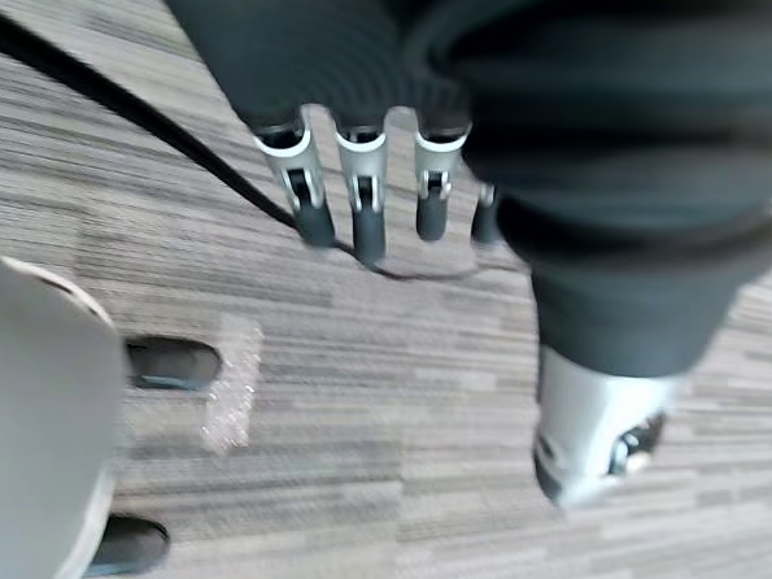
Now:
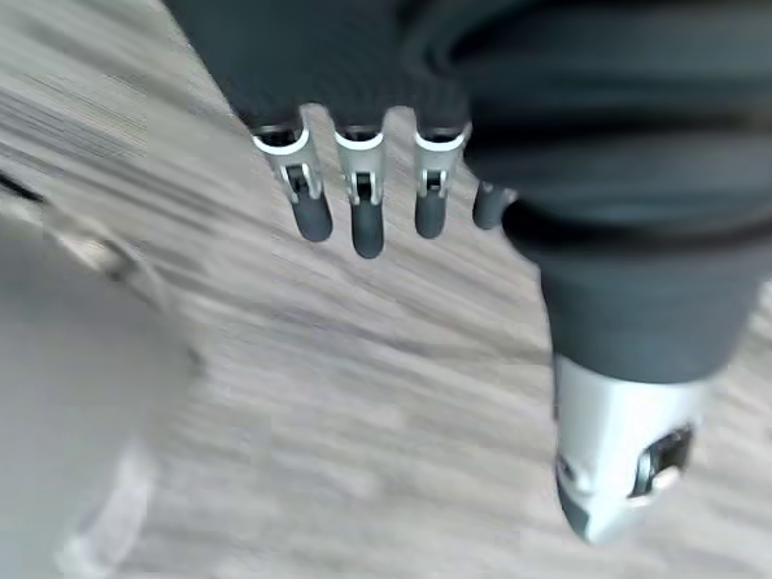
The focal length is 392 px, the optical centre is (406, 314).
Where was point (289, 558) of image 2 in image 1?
[460, 470]
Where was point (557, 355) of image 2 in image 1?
on the gripper
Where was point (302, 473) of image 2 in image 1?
[453, 403]
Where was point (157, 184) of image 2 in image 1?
hidden
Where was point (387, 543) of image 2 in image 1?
[524, 445]
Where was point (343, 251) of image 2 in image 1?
hidden
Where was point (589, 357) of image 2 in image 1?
on the gripper
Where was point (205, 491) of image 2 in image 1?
[390, 431]
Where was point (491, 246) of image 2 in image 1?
hidden
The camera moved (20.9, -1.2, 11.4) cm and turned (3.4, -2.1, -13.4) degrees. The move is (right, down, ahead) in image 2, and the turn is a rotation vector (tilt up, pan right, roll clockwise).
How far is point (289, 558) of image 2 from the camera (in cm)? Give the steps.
Match in image 1: (460, 470)
Lens distortion: small
Corrected for the turn = (460, 470) rotated by (-3.4, 2.1, 13.4) degrees = (435, 508)
Disparity in x = 435 - 289 = 146 px
Pixels from centre = 435 - 406 = 29 px
Depth = (focal length × move right - pixels from centre × move ahead) / disparity = (392 × 20.9 - 29 × 11.4) / 146 = (8192.8 - 330.6) / 146 = 7862.2 / 146 = 53.9 cm
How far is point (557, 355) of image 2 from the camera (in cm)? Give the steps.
Match in image 1: it moves with the camera, so can't triangulate
Depth ≈ 8.2 cm
